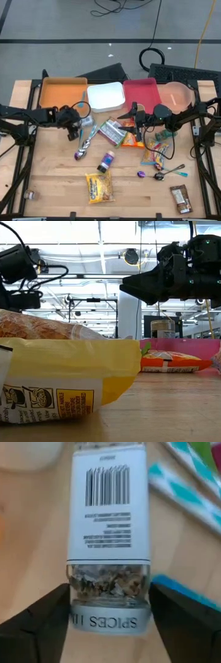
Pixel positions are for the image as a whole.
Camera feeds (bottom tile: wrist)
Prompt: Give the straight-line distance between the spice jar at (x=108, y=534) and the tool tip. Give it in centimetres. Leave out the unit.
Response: 3.3

